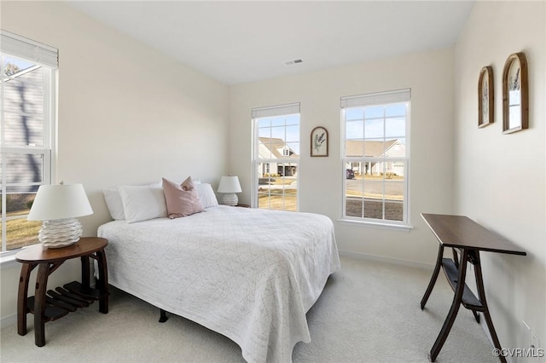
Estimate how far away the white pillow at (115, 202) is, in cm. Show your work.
Edge pixels: (110, 188), (117, 220)
True size ≈ 34.8 cm
Apparent size = √((117 − 110)² + (220 − 188)²) = 33 px
Focal length ≈ 240 px
Distance = focal length × true size / apparent size = 240 × 34.8 / 33 = 253.1 cm
